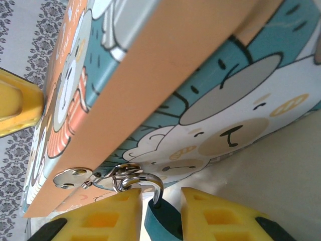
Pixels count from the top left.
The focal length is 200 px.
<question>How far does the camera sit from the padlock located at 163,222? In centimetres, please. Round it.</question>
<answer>around 9 centimetres</answer>
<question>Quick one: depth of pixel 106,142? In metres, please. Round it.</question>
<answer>around 0.06 metres</answer>
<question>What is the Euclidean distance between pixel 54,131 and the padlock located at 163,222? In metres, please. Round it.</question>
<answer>around 0.06 metres</answer>
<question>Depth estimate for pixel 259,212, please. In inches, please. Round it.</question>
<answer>around 3 inches</answer>
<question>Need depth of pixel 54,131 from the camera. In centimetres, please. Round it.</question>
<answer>around 7 centimetres</answer>
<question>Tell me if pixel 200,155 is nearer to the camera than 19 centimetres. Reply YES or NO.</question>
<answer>YES</answer>
